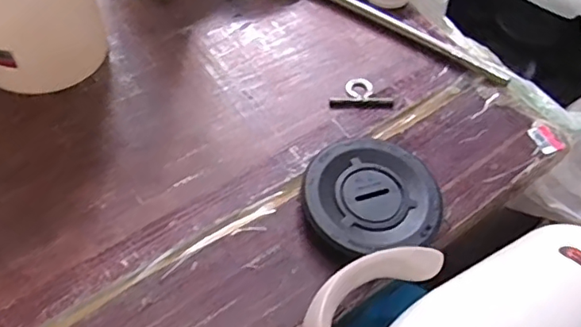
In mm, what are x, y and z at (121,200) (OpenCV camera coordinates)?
(-156, 34, 502)

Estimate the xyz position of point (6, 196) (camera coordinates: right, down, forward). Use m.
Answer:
(-0.257, 0.030, 0.493)

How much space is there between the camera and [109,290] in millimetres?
456

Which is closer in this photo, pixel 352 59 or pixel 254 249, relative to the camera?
pixel 254 249

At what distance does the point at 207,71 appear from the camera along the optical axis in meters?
0.593

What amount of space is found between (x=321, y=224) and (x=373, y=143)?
10.5 cm

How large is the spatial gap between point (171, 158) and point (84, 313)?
16.3 cm

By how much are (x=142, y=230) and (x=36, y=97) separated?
19.3 centimetres

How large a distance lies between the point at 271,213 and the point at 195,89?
0.168m

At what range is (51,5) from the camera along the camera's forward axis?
1.675 feet

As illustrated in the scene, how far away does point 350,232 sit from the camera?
0.482m

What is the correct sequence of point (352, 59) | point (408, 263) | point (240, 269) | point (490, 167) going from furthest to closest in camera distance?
point (352, 59) → point (490, 167) → point (240, 269) → point (408, 263)

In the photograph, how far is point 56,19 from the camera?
520mm

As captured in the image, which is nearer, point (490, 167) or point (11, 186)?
point (11, 186)

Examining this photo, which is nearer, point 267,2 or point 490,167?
point 490,167

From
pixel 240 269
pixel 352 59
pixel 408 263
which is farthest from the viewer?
pixel 352 59

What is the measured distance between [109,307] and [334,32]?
401 mm

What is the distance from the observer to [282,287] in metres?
0.471

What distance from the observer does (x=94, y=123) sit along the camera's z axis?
54.7cm

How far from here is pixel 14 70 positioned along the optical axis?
0.536m

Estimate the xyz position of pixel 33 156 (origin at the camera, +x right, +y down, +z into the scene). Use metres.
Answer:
(-0.245, -0.006, 0.519)

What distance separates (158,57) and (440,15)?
0.366 m

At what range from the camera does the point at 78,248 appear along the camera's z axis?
472mm
